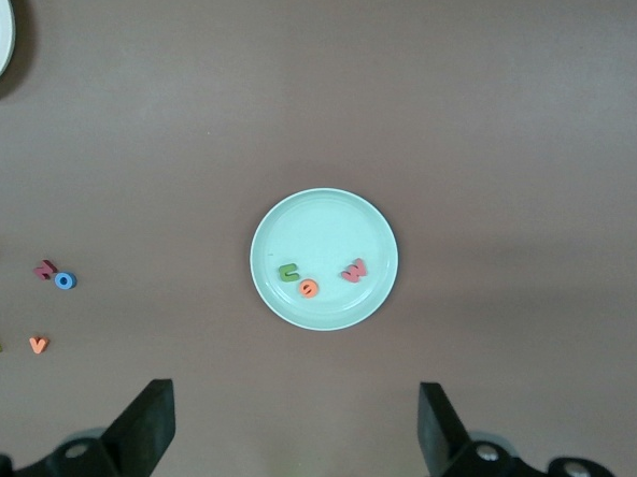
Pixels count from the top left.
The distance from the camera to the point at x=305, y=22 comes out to 52.0 cm.
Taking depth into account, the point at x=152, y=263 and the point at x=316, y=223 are 24.3 cm apart.
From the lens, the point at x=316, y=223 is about 56.9 cm away.
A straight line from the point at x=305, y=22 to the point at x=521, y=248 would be 41.8 cm long.
